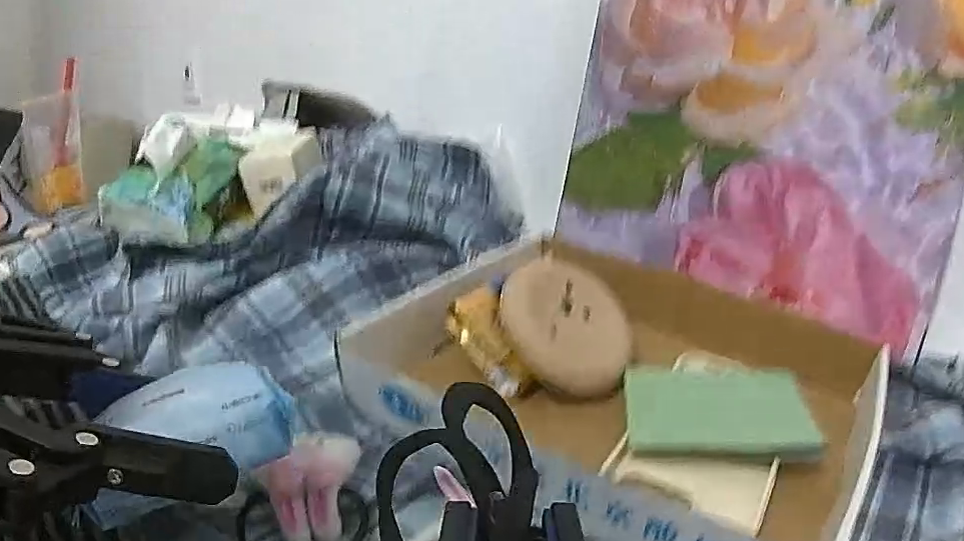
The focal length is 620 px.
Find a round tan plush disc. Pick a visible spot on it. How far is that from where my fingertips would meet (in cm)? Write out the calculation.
Where the fingertips would meet: pixel (504, 532), depth ≈ 12.9 cm
Round tan plush disc: pixel (565, 323), depth ≈ 32.3 cm
Ahead = object depth - fingertip depth = 32.3 - 12.9 = 19.4 cm
Right of the fingertips ≈ 3.3 cm
Down from the fingertips ≈ -5.7 cm
Distance = √(ahead² + right² + down²) = √(19.4² + 3.3² + (-5.7)²) = 20.5 cm
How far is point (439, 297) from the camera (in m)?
0.347
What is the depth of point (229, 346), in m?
0.366
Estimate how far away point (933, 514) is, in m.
0.239
